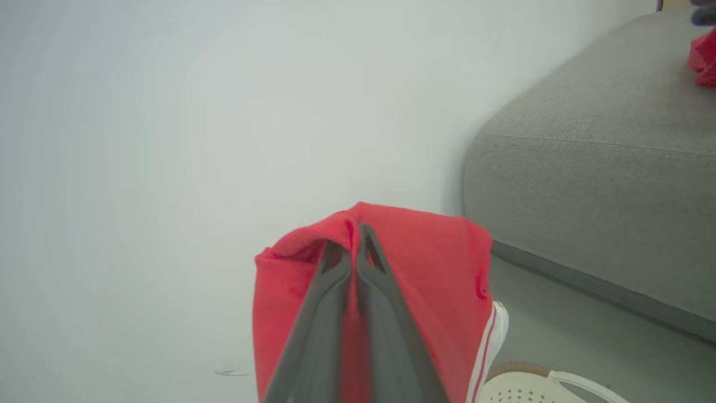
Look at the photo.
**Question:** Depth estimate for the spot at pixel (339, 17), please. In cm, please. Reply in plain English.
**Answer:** The depth is 34.3 cm.

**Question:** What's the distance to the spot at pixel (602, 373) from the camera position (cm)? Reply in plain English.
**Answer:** That's 38.9 cm.

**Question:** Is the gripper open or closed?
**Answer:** Closed, or nearly so

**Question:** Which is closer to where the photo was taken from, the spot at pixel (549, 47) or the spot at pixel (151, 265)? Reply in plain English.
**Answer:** The spot at pixel (151, 265), I think.

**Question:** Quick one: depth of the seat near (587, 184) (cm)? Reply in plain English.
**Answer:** That's 36.6 cm.

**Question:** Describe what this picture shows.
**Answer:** A gripper holds up a piece of red cloth in front of a pale wall, with a grey upholstered seat and part of a light-coloured perforated basket to the right.

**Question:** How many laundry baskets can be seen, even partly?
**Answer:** One

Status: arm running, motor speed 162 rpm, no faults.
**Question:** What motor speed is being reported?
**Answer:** The reported motor speed is 162 rpm.

